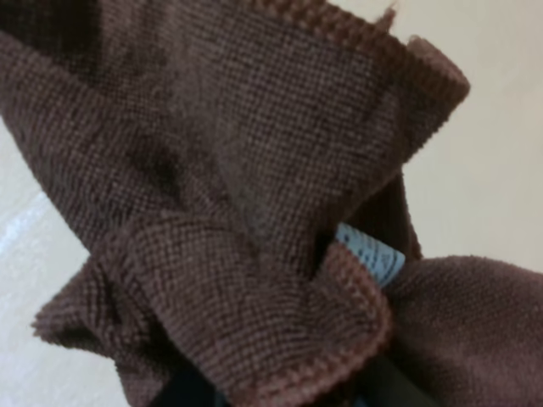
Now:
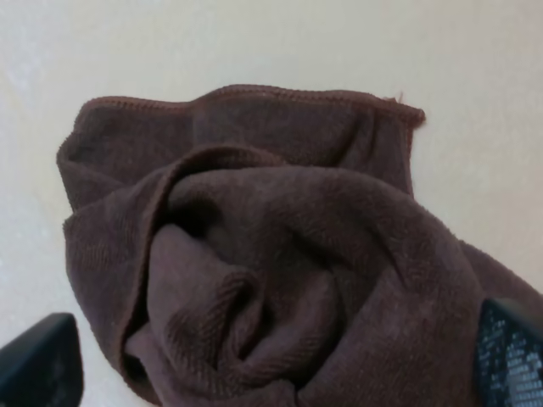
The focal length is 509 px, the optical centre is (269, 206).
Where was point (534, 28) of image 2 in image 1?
out of view
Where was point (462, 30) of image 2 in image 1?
out of view
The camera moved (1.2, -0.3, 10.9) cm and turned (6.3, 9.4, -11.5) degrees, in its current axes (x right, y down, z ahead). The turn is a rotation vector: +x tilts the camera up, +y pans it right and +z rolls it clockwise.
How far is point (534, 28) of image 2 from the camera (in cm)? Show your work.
Same point in image 1: out of view, so can't triangulate
Depth by eye ≈ 20.4 cm
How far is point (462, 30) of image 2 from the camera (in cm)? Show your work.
Same point in image 1: out of view, so can't triangulate
Depth by eye ≈ 20.7 cm
